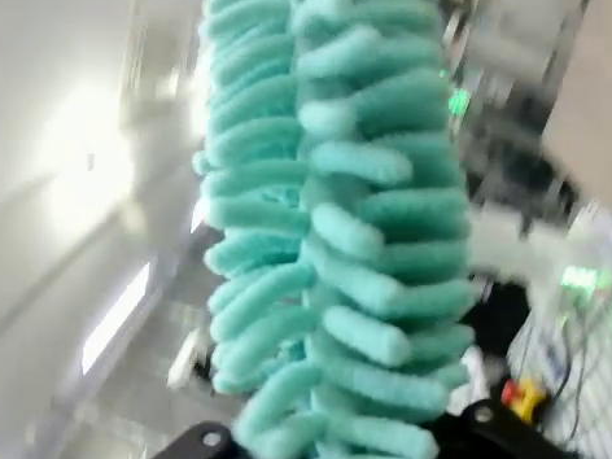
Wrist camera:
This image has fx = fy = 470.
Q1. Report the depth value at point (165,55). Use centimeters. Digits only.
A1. 279.3

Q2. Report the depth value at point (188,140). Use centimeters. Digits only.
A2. 363.2

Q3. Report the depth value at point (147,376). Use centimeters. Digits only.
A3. 303.2

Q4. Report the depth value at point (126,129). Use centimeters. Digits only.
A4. 261.1

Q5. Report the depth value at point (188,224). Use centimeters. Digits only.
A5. 413.6

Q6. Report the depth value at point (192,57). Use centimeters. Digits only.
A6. 321.9

